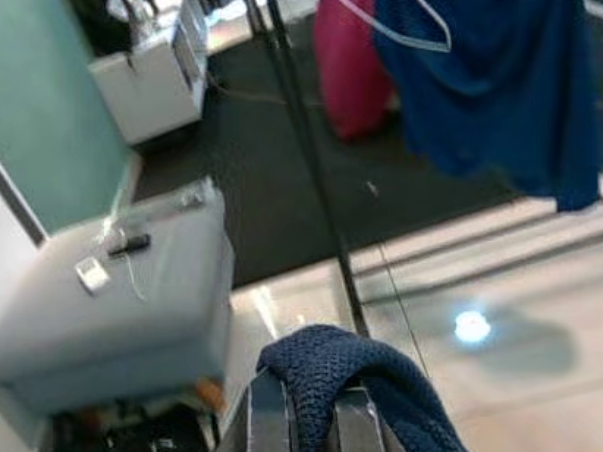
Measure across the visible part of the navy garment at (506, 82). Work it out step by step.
Physical size ≈ 34.0 cm
Opposite edges: (395, 82), (593, 82)
Size in the image = 593 − 395 = 198 px
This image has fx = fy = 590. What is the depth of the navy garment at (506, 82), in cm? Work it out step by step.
Depth = focal length × physical size / size in the image = 590 × 34.0 / 198 = 101.3 cm
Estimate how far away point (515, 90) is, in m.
1.01
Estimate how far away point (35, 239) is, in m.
1.56
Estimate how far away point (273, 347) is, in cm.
10.3
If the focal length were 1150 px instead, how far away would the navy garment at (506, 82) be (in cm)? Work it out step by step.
Depth = focal length × physical size / size in the image = 1150 × 34.0 / 198 = 197.5 cm
